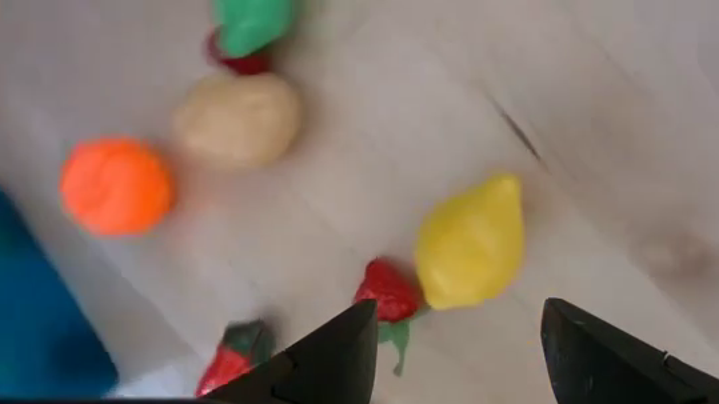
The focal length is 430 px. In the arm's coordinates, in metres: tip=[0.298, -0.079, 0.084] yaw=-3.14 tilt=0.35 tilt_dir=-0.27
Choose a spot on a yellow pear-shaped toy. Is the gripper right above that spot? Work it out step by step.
Yellow pear-shaped toy: at (468, 251)
Where the gripper would land: (502, 259)
Error right in the image ≈ -0.013 m
Error up in the image ≈ 0.003 m
Image right, in the arm's axes = (cos(yaw), sin(yaw)) = (cos(-3.14), sin(-3.14)) = (-1.000, -0.002)
Image up, in the arm's axes = (-sin(yaw), cos(yaw)) = (0.002, -1.000)
Move = error right × image right + error up × image up = -0.013 × (-1.000, -0.002) + 0.003 × (0.002, -1.000) = (0.013, -0.003) m
Target = tip + move = (0.298, -0.079) + (0.013, -0.003) = (0.311, -0.082) m
Length of the move = √(0.013² + (-0.003)²) = 0.013 m
Lined up (within 0.02 m)? 0.013 < 0.02, so yes
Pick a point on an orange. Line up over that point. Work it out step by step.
Orange: at (116, 187)
Where the gripper would land: (502, 259)
Error right in the image ≈ -0.190 m
Error up in the image ≈ 0.021 m
Image right, in the arm's axes = (cos(yaw), sin(yaw)) = (cos(-3.14), sin(-3.14)) = (-1.000, -0.002)
Image up, in the arm's axes = (-sin(yaw), cos(yaw)) = (0.002, -1.000)
Move = error right × image right + error up × image up = -0.190 × (-1.000, -0.002) + 0.021 × (0.002, -1.000) = (0.190, -0.021) m
Target = tip + move = (0.298, -0.079) + (0.190, -0.021) = (0.488, -0.100) m
Length of the move = √(0.190² + (-0.021)²) = 0.191 m
Lined up already (within 0.02 m)? 0.191 ≥ 0.02, so no
